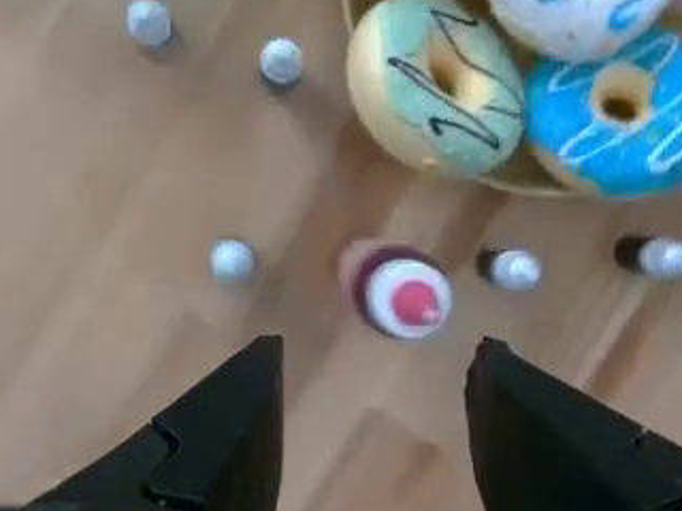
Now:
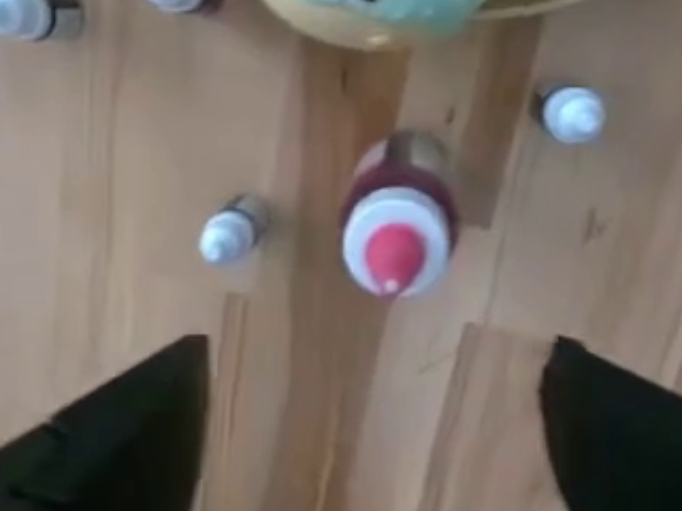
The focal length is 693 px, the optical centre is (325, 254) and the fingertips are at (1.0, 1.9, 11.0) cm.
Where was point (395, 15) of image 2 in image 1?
[446, 150]
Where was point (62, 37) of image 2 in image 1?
[156, 55]
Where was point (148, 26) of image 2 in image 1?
[225, 80]
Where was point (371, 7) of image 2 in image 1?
[435, 138]
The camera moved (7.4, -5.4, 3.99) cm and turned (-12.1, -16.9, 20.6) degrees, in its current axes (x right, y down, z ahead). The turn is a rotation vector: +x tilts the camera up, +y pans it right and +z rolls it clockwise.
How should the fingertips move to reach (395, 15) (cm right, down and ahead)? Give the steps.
In image 1: (446, 150)
Lens distortion: small
Without the rotation = (446, 150) rotated by (12.1, 16.9, -20.6) degrees = (604, -107)
Shift in x = 604 − 395 = 209 px
Pixels from centre = 604 − 325 = 279 px
Depth = (focal length × move right − pixels from centre × move ahead) / shift = (693 × 7.4 − 279 × 3.99) / 209 = (5128.2 − 1113.21) / 209 = 4014.99 / 209 = 19.2 cm
Right of the camera = (x − centre x) × depth / focal length = (395 − 325) × 19.2 / 693 = 1.9 cm
Down from the camera = (y − centre y) × depth / focal length = (15 − 254) × 19.2 / 693 = -6.6 cm
From the fingertips = (right, down, depth) − fingertips = (1.9, -6.6, 19.2) − (1.0, 1.9, 11.0) = (0.9, -8.5, 8.2) cm
Would the fingertips close on that exact spot? no
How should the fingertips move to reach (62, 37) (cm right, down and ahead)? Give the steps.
In image 1: (156, 55)
Lens distortion: small
Without the rotation = (156, 55) rotated by (12.1, 16.9, -20.6) degrees = (268, -60)
Shift in x = 268 − 62 = 206 px
Pixels from centre = 268 − 325 = -57 px
Depth = (focal length × move right − pixels from centre × move ahead) / shift = (693 × 7.4 − (-57) × 3.99) / 206 = (5128.2 − (-227.43)) / 206 = 5355.63 / 206 = 26.0 cm
Right of the camera = (x − centre x) × depth / focal length = (62 − 325) × 26.0 / 693 = -9.9 cm
Down from the camera = (y − centre y) × depth / focal length = (37 − 254) × 26.0 / 693 = -8.1 cm
From the fingertips = (right, down, depth) − fingertips = (-9.9, -8.1, 26.0) − (1.0, 1.9, 11.0) = (-10.9, -10.0, 15.0) cm
Would the fingertips close on that exact spot? no
